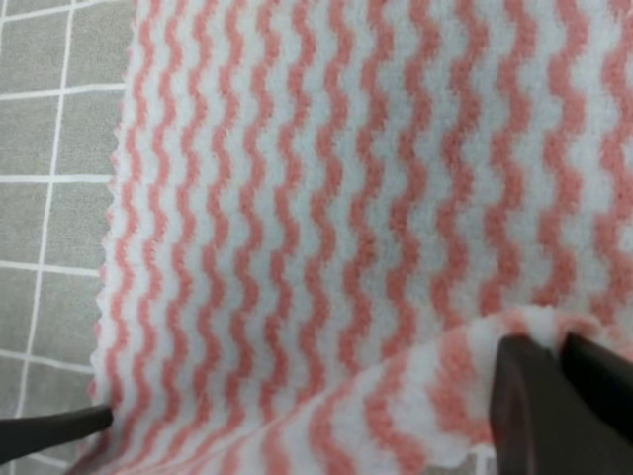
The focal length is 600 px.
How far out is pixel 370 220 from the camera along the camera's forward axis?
0.193 meters

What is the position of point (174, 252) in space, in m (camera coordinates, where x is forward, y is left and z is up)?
(0.227, 0.050, 0.001)

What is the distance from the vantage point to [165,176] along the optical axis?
9.16 inches

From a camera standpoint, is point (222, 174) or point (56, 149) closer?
point (222, 174)

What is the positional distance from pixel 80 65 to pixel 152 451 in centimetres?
16.4

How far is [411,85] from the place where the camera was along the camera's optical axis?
0.192 meters

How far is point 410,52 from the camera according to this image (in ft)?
0.633

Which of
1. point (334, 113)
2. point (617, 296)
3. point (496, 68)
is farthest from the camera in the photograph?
point (334, 113)

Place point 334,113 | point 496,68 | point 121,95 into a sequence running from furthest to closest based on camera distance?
1. point 121,95
2. point 334,113
3. point 496,68

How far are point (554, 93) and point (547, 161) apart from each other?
2.0 cm

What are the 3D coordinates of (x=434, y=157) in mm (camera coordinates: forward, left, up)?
(186, -40, 30)

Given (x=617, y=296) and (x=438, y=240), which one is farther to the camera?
(x=438, y=240)

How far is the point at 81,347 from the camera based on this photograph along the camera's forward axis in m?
0.244

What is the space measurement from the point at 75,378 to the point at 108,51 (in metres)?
0.135

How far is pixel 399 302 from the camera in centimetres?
18.6

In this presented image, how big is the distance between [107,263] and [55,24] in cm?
11.5

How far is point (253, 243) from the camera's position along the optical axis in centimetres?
21.2

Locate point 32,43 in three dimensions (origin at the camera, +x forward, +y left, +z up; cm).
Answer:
(27.7, 12.5, 9.7)

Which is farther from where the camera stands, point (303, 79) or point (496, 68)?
point (303, 79)

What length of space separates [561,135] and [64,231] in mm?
195

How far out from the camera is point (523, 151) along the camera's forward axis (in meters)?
0.174

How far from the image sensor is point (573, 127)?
0.555 ft

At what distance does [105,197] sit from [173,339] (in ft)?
0.224
